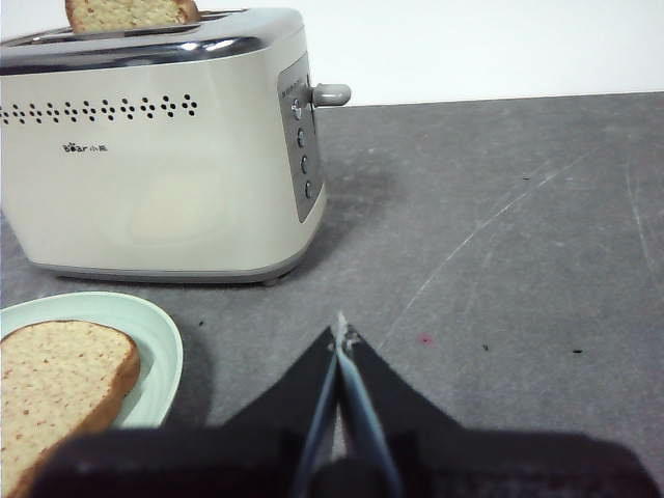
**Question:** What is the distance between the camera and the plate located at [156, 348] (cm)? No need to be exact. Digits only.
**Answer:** 31

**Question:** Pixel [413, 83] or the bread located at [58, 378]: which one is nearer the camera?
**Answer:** bread located at [58, 378]

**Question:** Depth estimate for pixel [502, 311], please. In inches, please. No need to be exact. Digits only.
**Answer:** 12

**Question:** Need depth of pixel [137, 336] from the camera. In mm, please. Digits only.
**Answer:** 315

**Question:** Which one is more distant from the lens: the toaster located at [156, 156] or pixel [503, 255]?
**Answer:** pixel [503, 255]

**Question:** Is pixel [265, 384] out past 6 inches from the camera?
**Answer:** Yes.

